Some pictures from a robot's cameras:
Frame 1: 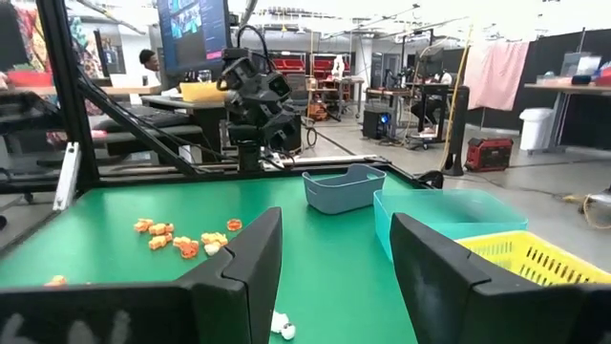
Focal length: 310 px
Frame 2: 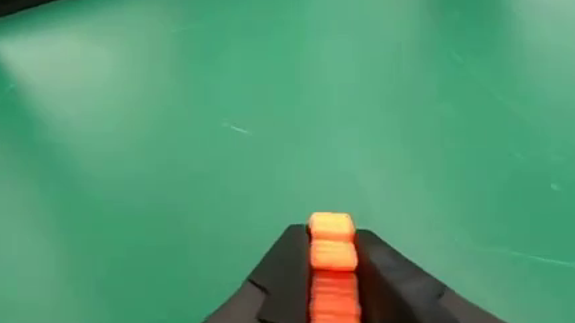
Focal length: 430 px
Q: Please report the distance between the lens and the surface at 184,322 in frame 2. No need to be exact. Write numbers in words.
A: ten centimetres
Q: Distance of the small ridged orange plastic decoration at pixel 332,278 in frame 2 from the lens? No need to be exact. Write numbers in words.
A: nine centimetres
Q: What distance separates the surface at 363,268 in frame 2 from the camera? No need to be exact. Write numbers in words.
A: nine centimetres
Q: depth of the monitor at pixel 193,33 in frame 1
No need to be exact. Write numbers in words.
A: one hundred twelve centimetres
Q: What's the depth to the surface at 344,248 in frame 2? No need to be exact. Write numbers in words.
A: ten centimetres
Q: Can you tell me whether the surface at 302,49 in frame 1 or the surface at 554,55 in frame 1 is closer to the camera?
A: the surface at 554,55 in frame 1
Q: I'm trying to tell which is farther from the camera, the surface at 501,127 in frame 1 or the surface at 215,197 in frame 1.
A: the surface at 501,127 in frame 1
